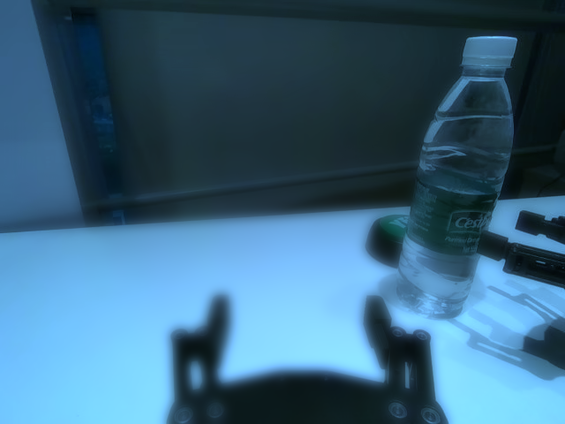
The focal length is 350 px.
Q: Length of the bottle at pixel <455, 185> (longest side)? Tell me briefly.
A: Estimated 0.234 metres.
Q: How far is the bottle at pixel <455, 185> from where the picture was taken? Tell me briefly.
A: Maybe 0.269 metres.
